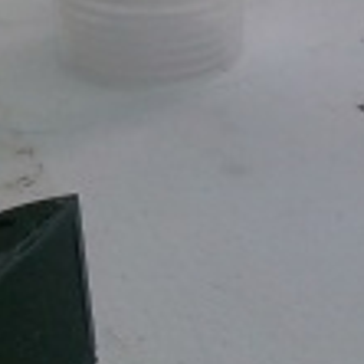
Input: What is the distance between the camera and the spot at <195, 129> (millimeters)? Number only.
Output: 239
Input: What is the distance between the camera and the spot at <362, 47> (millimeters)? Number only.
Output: 290
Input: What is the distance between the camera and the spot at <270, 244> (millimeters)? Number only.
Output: 190
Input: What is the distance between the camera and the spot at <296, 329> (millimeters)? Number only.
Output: 165
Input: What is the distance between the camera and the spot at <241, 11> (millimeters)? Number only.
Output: 276
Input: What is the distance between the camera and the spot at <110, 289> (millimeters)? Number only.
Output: 179
